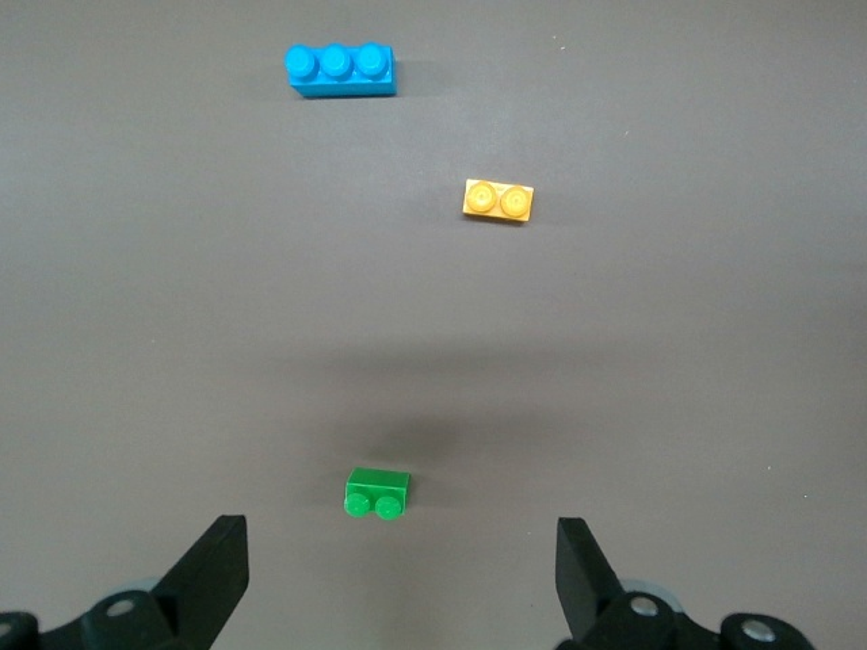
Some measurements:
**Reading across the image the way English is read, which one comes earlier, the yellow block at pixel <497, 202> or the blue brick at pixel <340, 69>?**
the blue brick

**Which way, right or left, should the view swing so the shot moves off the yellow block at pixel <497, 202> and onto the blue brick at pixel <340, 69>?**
left

